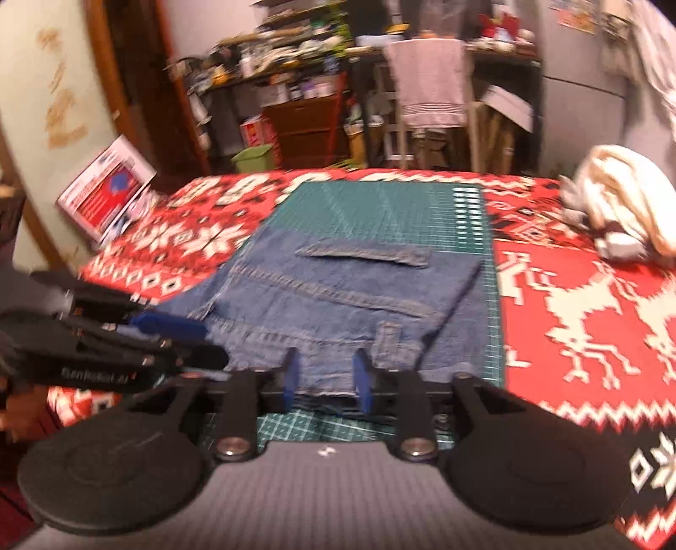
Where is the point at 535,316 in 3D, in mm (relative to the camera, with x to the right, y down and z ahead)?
(180, 34, 225)

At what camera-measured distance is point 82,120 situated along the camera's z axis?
115.1 centimetres

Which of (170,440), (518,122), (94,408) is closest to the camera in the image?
(170,440)

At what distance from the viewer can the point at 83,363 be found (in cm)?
10.4

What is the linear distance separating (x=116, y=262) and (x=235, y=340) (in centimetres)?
31.2

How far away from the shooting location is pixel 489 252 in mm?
297

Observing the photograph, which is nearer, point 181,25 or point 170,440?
point 170,440

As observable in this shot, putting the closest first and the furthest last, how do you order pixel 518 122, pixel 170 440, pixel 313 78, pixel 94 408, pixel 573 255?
pixel 170 440, pixel 94 408, pixel 573 255, pixel 518 122, pixel 313 78

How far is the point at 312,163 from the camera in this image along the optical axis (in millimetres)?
1889

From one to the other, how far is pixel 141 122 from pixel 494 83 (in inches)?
115.79

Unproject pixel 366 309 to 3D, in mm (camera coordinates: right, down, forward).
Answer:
(29, 23, 223)

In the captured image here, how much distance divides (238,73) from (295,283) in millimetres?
2042

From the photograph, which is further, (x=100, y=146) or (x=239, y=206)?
(x=100, y=146)

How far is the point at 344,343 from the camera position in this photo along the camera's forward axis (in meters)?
0.202

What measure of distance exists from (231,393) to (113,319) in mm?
157

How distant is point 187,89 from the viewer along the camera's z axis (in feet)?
5.558

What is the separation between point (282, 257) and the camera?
287mm

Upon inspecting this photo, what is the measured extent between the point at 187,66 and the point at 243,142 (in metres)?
0.815

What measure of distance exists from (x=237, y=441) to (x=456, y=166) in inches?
71.38

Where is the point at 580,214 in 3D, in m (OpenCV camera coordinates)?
(0.315, -0.077, 0.288)

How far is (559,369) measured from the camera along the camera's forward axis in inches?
7.15

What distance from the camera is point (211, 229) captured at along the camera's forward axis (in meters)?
0.421

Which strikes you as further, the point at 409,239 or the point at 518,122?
the point at 518,122
